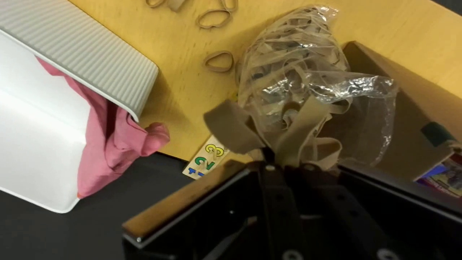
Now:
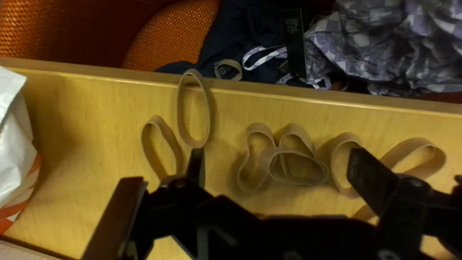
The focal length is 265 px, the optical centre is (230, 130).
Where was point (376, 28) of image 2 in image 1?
out of view
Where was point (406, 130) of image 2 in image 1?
out of view
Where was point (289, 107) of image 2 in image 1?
out of view
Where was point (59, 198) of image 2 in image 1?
out of view
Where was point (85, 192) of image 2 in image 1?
out of view
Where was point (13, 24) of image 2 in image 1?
out of view
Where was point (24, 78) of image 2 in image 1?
out of view
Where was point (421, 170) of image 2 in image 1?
out of view
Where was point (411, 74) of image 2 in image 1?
out of view
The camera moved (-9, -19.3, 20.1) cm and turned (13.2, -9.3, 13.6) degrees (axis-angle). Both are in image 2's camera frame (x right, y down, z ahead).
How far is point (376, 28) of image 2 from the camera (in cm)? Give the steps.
In image 1: out of view, so can't triangulate
Estimated depth ≈ 26.5 cm
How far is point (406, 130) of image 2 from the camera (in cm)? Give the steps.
In image 1: out of view, so can't triangulate
Estimated depth ≈ 18.5 cm
